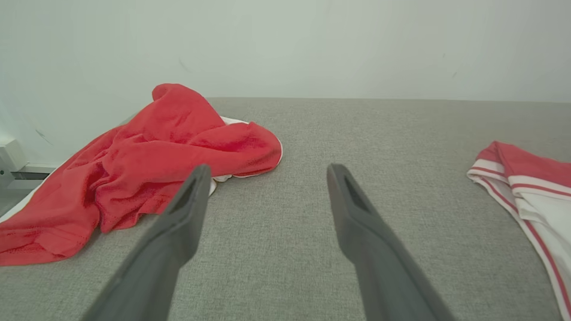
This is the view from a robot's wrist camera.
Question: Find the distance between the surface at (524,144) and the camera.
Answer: roughly 334 millimetres

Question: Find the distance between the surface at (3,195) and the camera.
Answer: roughly 708 millimetres

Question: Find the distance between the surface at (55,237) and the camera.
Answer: roughly 223 millimetres

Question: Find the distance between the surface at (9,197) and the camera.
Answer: roughly 719 millimetres

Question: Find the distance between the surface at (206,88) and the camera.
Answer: roughly 652 millimetres

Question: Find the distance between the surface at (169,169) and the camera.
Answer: roughly 238 millimetres

